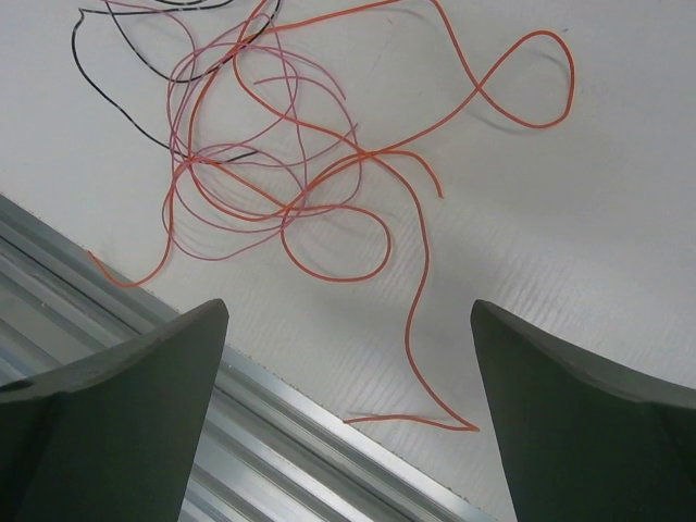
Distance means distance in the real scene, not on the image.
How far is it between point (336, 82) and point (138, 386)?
223 millimetres

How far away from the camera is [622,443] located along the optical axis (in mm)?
68

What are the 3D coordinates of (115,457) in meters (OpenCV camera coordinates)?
(-0.046, 0.038, 0.083)

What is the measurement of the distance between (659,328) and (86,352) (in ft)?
1.164

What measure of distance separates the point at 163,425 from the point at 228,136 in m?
0.213

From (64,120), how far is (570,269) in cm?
34.9

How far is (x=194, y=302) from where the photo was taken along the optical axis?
0.277 meters

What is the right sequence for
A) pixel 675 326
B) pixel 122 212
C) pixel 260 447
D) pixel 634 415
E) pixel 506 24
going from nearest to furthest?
pixel 634 415 → pixel 675 326 → pixel 506 24 → pixel 260 447 → pixel 122 212

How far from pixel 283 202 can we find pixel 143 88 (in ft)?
0.431

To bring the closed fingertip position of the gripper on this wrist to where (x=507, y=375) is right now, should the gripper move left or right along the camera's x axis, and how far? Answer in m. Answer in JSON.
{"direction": "right", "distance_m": 0.046}

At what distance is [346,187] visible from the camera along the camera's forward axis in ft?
0.846

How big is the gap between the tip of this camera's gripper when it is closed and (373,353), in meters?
0.110

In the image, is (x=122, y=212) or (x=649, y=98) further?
(x=122, y=212)

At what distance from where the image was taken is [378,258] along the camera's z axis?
253 mm

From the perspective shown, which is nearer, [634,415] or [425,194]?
[634,415]

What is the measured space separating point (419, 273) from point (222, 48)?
19.5 centimetres

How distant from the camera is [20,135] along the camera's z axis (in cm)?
30.8

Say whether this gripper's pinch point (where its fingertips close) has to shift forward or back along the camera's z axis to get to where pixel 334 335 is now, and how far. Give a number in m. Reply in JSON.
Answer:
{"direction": "forward", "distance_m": 0.108}

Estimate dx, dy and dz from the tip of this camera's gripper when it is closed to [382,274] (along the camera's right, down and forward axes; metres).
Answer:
(0.021, -0.013, 0.103)

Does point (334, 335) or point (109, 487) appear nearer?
point (109, 487)

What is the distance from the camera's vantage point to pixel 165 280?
0.923 ft

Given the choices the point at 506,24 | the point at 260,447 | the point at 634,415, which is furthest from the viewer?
the point at 260,447

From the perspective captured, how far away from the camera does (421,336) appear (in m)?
0.247

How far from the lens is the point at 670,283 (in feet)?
0.727

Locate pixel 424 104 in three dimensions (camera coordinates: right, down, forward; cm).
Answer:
(4.5, -9.5, 25.0)

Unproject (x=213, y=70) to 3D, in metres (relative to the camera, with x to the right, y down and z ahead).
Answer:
(-0.089, -0.129, 0.277)

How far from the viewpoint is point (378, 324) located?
252 mm
